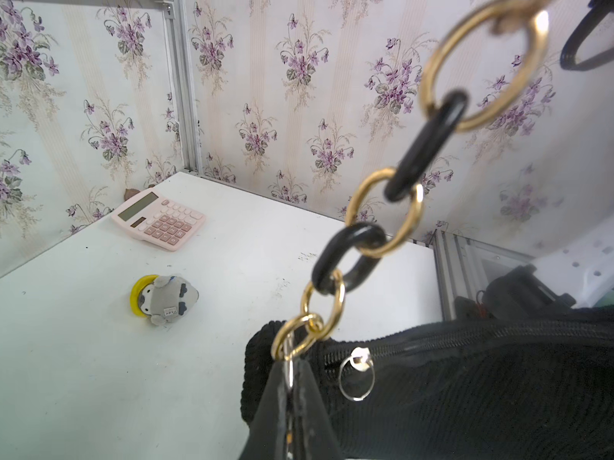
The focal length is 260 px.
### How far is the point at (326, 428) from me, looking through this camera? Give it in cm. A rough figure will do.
Around 6 cm.

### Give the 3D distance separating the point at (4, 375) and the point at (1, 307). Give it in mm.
Close to 113 mm.

